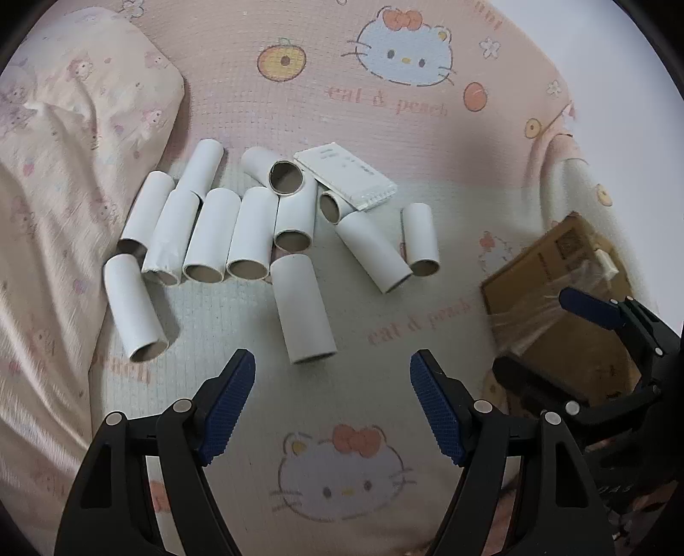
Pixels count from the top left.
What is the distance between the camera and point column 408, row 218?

About 36.3cm.

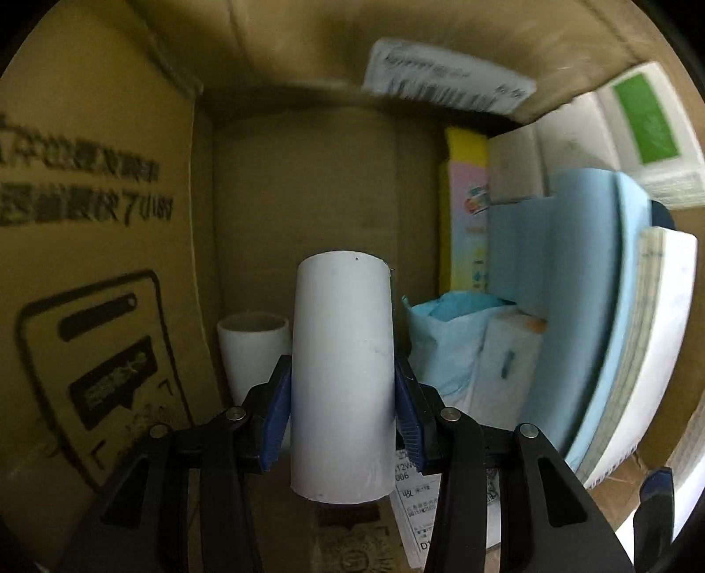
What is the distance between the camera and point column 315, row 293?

About 10.6cm.

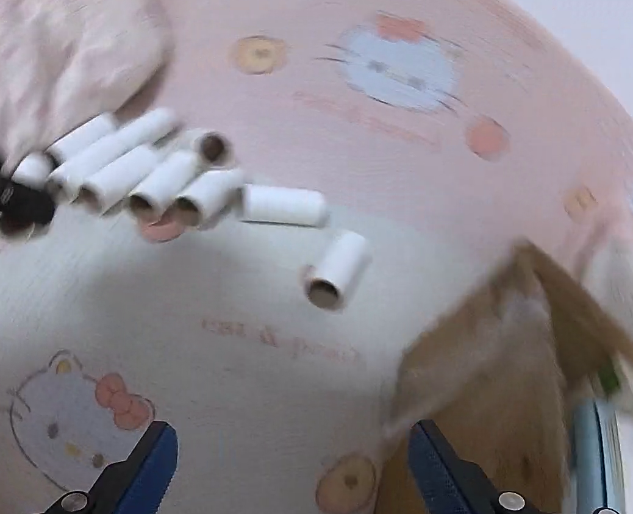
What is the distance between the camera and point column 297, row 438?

About 24.5cm.

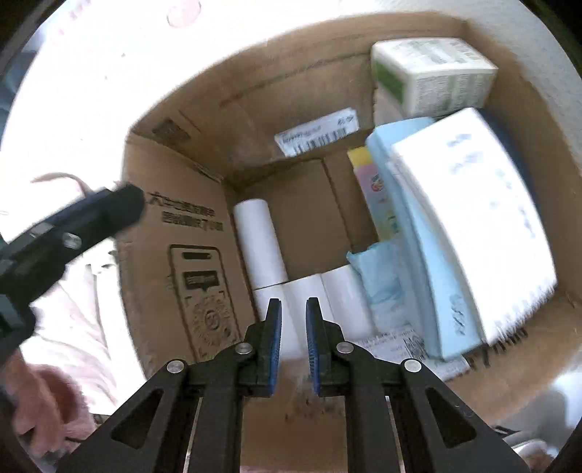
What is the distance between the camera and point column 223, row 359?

About 7.0cm.

